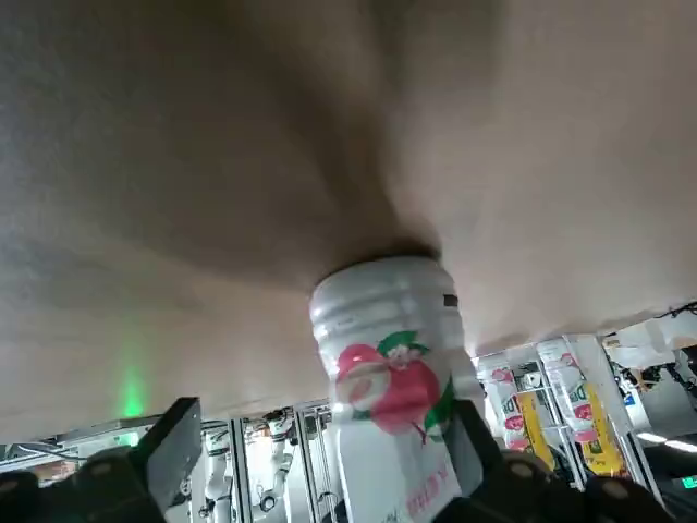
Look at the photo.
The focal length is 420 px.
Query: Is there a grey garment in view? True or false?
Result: False
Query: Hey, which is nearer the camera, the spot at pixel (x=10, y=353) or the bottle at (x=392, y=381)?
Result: bottle at (x=392, y=381)
